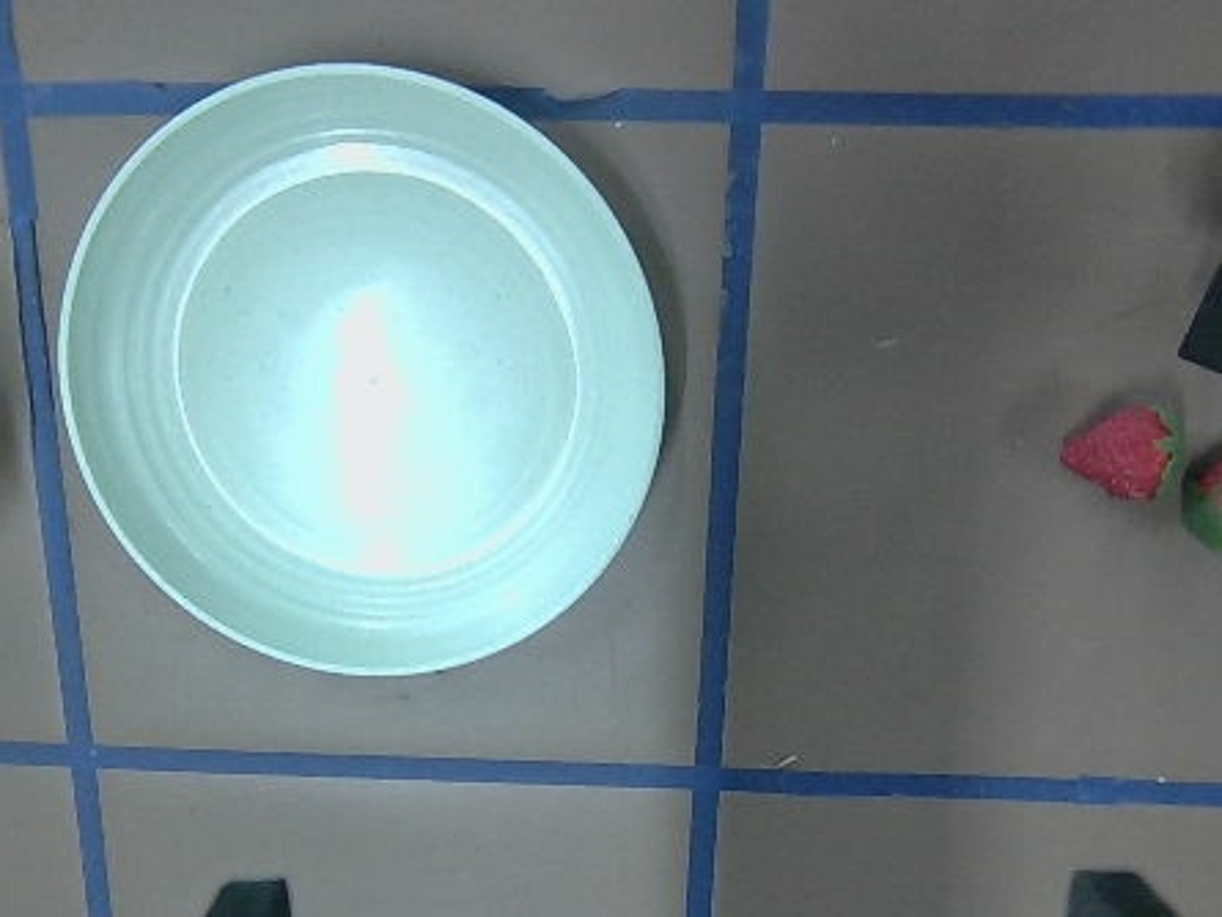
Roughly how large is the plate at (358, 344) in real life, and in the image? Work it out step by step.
Actual size ~ 19.5 cm
Edge pixels: (361, 67), (361, 674)
Apparent size = 674 - 67 = 607 px
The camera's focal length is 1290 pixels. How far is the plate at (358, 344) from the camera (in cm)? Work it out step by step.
Distance from the camera = focal length * actual size / apparent size = 1290 * 19.5 / 607 = 41.4 cm
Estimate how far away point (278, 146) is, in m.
0.402
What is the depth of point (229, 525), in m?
0.446
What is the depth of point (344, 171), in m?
0.408
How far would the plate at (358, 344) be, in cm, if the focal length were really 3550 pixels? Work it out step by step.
Distance from the camera = focal length * actual size / apparent size = 3550 * 19.5 / 607 = 114.0 cm
